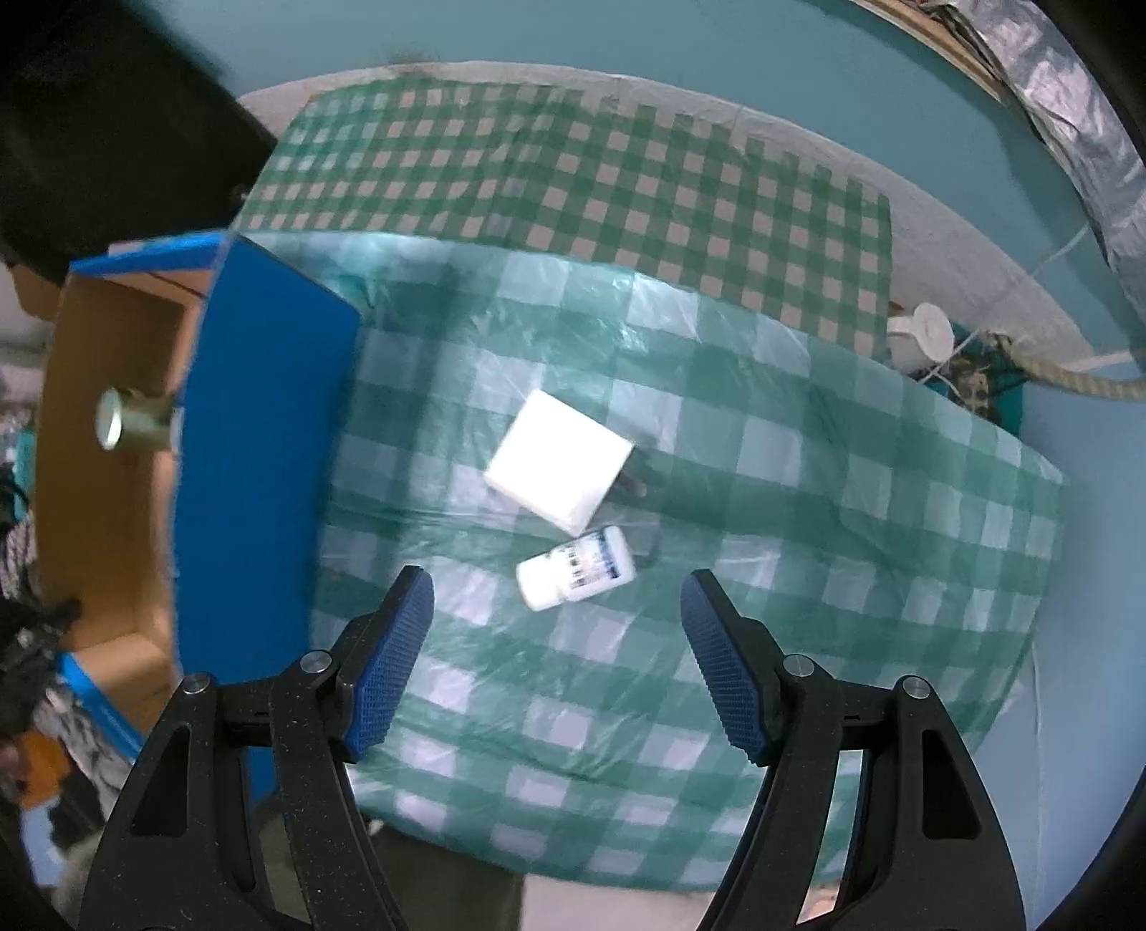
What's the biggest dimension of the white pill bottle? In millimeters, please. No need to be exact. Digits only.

51

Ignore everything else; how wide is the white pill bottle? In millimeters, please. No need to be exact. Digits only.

26

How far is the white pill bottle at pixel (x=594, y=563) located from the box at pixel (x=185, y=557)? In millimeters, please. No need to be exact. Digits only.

169

